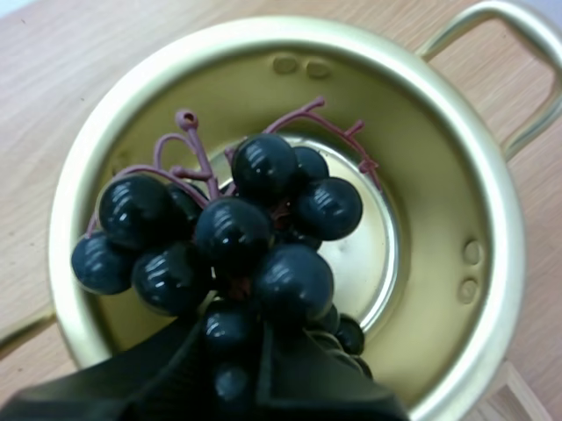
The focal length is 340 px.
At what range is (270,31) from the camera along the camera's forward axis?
128 millimetres

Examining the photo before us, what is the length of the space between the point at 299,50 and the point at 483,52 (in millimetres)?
147

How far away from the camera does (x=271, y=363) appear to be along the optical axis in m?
0.065

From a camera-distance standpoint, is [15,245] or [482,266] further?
[15,245]

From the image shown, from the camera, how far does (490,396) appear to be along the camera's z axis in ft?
0.557

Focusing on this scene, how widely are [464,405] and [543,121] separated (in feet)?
0.330

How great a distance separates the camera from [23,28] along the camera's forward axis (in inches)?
7.89

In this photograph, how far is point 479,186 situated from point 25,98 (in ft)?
0.778

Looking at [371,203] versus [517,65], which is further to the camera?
[517,65]

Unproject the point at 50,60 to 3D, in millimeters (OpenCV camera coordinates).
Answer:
(-137, -90, 198)

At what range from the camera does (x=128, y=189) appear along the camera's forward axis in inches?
3.51

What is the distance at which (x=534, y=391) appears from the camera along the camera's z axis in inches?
7.06

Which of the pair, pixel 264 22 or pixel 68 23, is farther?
pixel 68 23

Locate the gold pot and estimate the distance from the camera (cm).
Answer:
(496,228), 11.9 cm

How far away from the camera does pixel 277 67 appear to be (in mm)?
141

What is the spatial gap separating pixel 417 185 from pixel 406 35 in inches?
4.42

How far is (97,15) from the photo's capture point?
0.204 meters

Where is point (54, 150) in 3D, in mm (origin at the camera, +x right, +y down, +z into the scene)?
(-129, -36, 189)
